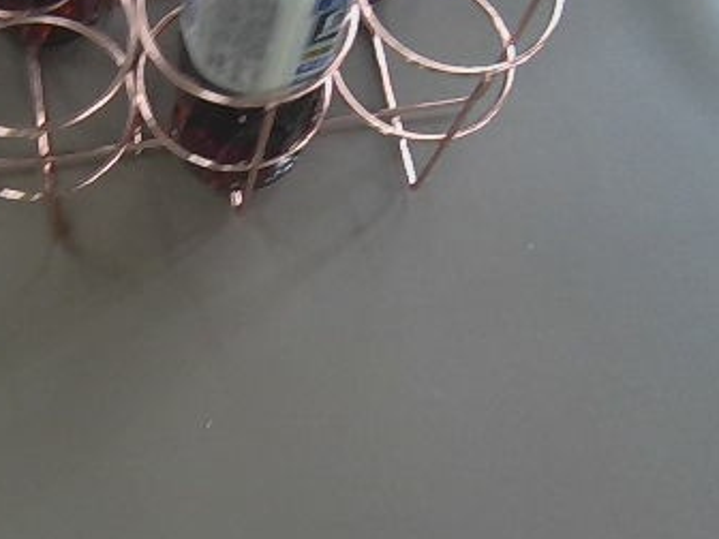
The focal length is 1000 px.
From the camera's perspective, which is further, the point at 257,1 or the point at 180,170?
the point at 180,170

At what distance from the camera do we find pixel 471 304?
483 mm

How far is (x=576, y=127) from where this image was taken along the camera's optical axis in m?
0.525

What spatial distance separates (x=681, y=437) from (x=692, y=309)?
64 millimetres

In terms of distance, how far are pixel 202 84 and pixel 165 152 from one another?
0.246ft

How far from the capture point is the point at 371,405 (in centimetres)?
45.7

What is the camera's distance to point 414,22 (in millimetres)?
521

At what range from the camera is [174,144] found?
1.432ft

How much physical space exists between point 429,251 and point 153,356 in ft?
0.465

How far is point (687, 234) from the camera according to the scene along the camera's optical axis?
520 millimetres

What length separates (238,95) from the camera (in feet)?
1.278

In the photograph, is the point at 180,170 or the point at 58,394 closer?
the point at 58,394

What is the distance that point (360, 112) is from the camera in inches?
19.36

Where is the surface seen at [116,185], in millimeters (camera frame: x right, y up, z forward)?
(-114, 40, 461)

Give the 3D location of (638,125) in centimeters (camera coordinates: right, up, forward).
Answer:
(14.2, 7.4, 53.2)

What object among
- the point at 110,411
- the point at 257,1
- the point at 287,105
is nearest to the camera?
the point at 257,1

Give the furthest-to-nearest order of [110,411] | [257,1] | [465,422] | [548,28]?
1. [548,28]
2. [465,422]
3. [110,411]
4. [257,1]

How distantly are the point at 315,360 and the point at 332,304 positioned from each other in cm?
2.8

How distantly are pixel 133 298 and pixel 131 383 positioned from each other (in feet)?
0.130

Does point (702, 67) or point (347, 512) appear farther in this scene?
point (702, 67)

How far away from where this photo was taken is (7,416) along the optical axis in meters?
0.419

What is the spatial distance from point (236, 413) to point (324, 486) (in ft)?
0.165

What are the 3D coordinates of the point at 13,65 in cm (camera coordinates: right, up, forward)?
(-16.6, 9.9, 46.6)
